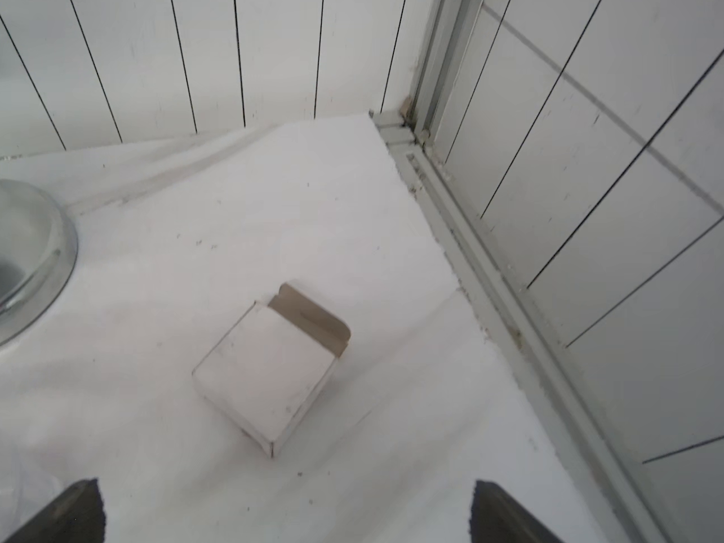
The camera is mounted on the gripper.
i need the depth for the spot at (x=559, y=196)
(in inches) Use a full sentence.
The distance between the lens and the spot at (x=559, y=196) is 13.4 in.
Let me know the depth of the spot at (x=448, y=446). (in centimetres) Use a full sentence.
Relative to the camera, the spot at (x=448, y=446) sits at a depth of 22.4 cm.
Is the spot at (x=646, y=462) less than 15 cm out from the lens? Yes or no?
no
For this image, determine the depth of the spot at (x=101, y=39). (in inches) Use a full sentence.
From the viewpoint of this photo, the spot at (x=101, y=39) is 11.3 in away.
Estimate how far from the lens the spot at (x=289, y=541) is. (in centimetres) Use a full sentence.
From the viewpoint of this photo, the spot at (x=289, y=541) is 17.9 cm away.
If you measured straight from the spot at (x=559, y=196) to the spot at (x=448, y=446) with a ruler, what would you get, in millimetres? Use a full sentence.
The actual distance between the spot at (x=559, y=196) and the spot at (x=448, y=446) is close to 215 mm.
